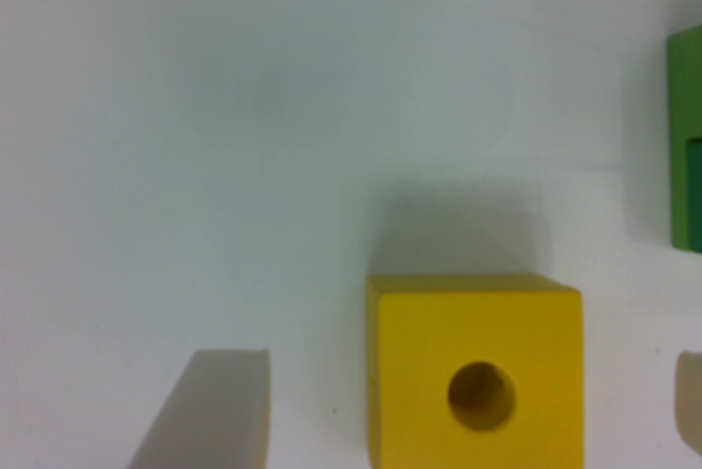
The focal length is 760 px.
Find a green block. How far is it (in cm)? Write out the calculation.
Position in the image: (680, 88)
Edge pixels: (684, 33), (684, 249)
Size in pixels = 249 - 33 = 216 px
Physical size ~ 4.9 cm
Distance = focal length * physical size / size in pixels = 760 * 4.9 / 216 = 17.2 cm
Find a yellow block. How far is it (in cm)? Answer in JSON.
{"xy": [472, 403], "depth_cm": 16.3}
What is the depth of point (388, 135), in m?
0.17
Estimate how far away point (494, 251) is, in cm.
17.4
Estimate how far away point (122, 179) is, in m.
0.17
